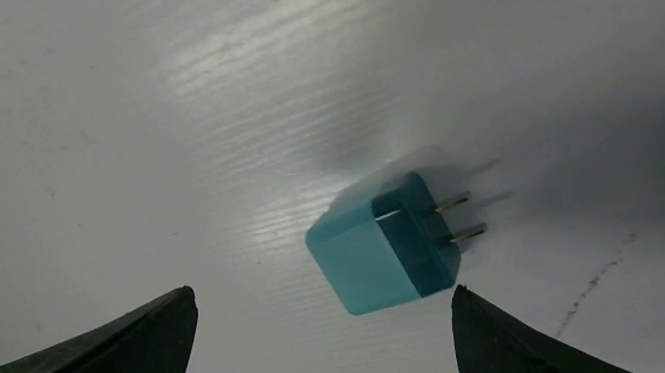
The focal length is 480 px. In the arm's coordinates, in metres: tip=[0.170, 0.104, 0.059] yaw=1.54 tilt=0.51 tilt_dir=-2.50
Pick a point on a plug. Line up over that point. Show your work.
Plug: pixel (383, 248)
Spot straight below the gripper: (350, 258)
Error right in the image ≈ 0.013 m
Error up in the image ≈ 0.007 m
Image right, in the arm's axes = (cos(yaw), sin(yaw)) = (cos(1.54), sin(1.54)) = (0.031, 1.000)
Image up, in the arm's axes = (-sin(yaw), cos(yaw)) = (-1.000, 0.031)
Move = error right · image right + error up · image up = 0.013 · (0.031, 1.000) + 0.007 · (-1.000, 0.031) = (-0.007, 0.013) m
Target = tip + move = (0.170, 0.104) + (-0.007, 0.013) = (0.163, 0.117) m
Length of the move = √((-0.007)² + 0.013²) = 0.015 m
Lined up to begin with (within 0.02 m)? 0.015 < 0.02, so yes
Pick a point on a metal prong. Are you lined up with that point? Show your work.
Metal prong: pixel (478, 229)
Spot straight below the gripper: (350, 258)
Error right in the image ≈ 0.043 m
Error up in the image ≈ 0.005 m
Image right, in the arm's axes = (cos(yaw), sin(yaw)) = (cos(1.54), sin(1.54)) = (0.031, 1.000)
Image up, in the arm's axes = (-sin(yaw), cos(yaw)) = (-1.000, 0.031)
Move = error right · image right + error up · image up = 0.043 · (0.031, 1.000) + 0.005 · (-1.000, 0.031) = (-0.004, 0.043) m
Target = tip + move = (0.170, 0.104) + (-0.004, 0.043) = (0.166, 0.147) m
Length of the move = √((-0.004)² + 0.043²) = 0.043 m
Lined up (within 0.02 m)? 0.043 ≥ 0.02, so no
